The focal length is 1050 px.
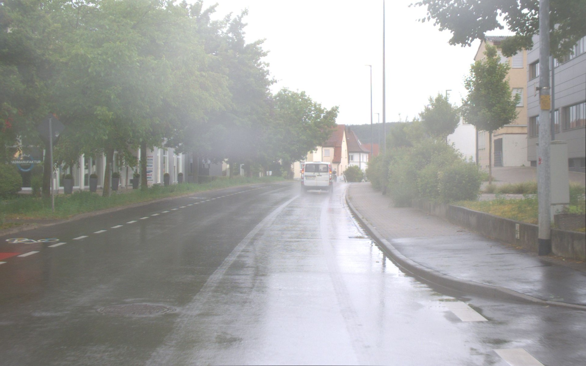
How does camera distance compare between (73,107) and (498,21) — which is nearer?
(498,21)

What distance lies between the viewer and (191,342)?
30.3ft

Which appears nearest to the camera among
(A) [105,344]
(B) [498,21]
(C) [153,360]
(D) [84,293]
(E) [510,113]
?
(C) [153,360]

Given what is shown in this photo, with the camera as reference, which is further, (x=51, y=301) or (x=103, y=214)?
(x=103, y=214)

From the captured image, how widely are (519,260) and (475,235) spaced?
5842mm

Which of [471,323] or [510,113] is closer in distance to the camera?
[471,323]

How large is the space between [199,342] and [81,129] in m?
25.3

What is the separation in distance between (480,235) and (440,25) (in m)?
4.47

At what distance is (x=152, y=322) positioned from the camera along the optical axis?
10.2 metres

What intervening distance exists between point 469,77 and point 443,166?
10859 millimetres

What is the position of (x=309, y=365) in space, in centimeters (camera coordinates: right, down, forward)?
(14, 143, 807)

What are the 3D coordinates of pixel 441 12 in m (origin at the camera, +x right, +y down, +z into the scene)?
(2.69, -2.97, 18.70)

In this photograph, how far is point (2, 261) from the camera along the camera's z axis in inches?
632

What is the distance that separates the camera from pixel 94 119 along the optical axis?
33.9 meters

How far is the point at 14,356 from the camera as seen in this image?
8.27 meters

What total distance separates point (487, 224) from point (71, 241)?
26.8 ft

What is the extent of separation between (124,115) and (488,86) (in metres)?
14.1

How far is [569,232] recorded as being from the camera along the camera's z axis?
1479 centimetres

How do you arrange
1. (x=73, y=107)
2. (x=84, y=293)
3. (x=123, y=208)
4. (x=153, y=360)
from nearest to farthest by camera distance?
(x=153, y=360) → (x=84, y=293) → (x=73, y=107) → (x=123, y=208)

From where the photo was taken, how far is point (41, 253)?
17557 mm

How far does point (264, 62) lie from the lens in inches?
2547

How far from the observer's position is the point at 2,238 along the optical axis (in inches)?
811

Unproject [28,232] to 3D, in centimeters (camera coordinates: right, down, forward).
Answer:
(-558, 113, 2225)
